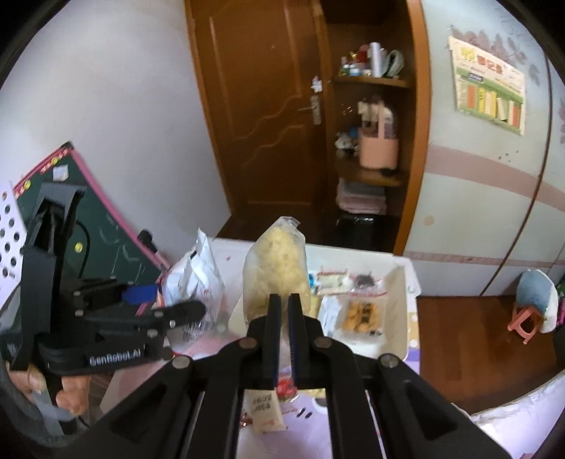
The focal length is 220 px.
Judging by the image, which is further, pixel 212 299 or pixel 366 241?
pixel 366 241

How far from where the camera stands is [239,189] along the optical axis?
1706 mm

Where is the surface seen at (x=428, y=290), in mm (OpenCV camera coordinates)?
(870, 283, 1060)

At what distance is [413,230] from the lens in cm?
84.3

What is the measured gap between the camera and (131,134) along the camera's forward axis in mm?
780

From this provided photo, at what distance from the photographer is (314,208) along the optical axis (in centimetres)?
165.9

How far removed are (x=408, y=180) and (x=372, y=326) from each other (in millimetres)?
612

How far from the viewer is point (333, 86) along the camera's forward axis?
1.004 metres

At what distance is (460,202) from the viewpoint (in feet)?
2.228

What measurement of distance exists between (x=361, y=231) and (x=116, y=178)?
1334mm

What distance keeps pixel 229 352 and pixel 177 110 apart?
1455 mm

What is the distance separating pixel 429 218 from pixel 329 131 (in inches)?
31.96

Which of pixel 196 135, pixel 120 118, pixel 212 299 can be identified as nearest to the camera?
pixel 212 299

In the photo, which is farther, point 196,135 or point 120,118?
point 196,135

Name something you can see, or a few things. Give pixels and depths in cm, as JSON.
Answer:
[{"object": "white bin", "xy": [403, 282], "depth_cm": 38.6}]

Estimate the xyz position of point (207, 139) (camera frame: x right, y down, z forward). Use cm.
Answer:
(-56.4, -76.6, 139.6)

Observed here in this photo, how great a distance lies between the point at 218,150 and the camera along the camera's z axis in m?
1.495

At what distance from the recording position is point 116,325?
0.097 m
